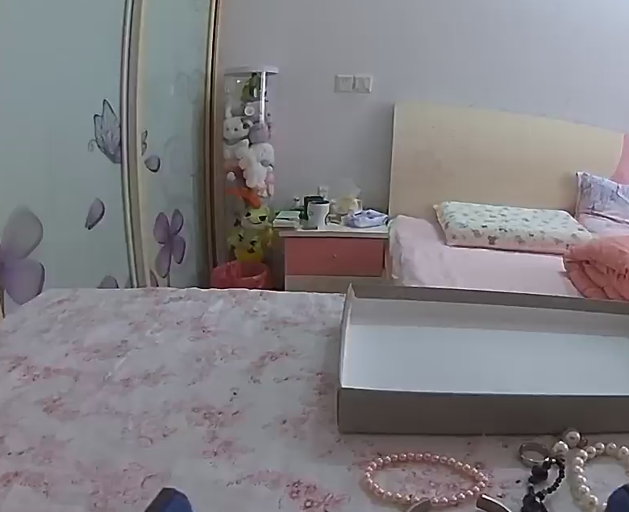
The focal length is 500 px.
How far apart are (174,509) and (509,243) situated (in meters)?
1.980

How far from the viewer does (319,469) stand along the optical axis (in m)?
0.279

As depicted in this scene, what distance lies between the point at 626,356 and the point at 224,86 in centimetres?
218.4

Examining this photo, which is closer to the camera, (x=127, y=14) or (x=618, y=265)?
(x=618, y=265)

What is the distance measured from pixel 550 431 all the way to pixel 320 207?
199.0cm

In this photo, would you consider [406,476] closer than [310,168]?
Yes

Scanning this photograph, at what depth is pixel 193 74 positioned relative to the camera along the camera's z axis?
6.907 feet

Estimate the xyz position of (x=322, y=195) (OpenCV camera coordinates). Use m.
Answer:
(0.037, -0.301, 2.445)

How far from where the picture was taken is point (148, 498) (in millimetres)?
251

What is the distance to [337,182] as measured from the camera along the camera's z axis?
7.998 feet

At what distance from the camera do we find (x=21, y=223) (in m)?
1.048

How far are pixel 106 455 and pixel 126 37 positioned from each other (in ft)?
5.080

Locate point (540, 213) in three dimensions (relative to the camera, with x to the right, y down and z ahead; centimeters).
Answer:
(104.1, -22.9, 215.3)

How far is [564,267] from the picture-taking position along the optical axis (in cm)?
173.3

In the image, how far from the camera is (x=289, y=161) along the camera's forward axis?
2.432 metres

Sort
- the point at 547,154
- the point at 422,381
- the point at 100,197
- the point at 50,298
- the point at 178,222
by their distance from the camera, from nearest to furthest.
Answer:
1. the point at 422,381
2. the point at 50,298
3. the point at 100,197
4. the point at 178,222
5. the point at 547,154

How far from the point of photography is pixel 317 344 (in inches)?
17.61

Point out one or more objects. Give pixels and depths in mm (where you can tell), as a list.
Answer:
- pink floral cloth (163,434): 313 mm
- small pink pearl bracelet (425,479)
- empty grey box (534,406): 291 mm
